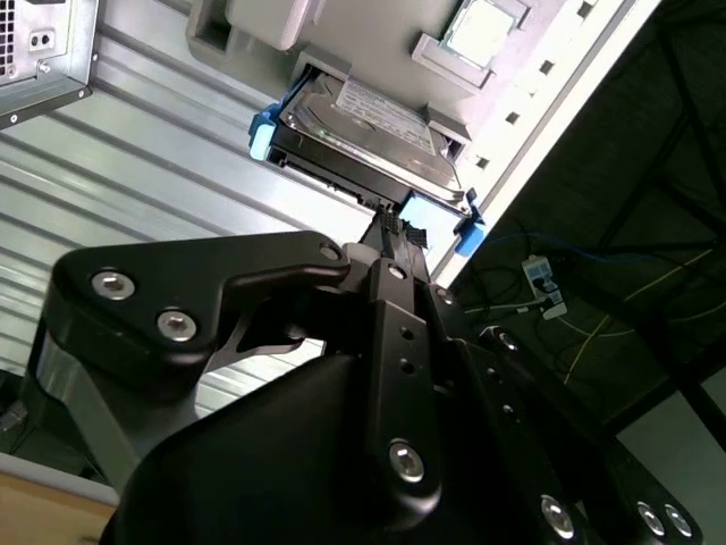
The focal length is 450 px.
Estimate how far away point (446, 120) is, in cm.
31.4
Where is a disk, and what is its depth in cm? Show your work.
Location: (379, 126)
Endpoints: (299, 92), (453, 170)
Size in the image = sqrt((453 - 299)^2 + (170 - 92)^2) = 173 px
Real size: about 9.0 cm
Depth = focal length * real size / size in the image = 450 * 9.0 / 173 = 23.4 cm
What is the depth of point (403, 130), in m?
0.260
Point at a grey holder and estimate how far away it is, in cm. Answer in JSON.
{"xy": [263, 25], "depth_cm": 18.2}
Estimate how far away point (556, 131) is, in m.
0.341
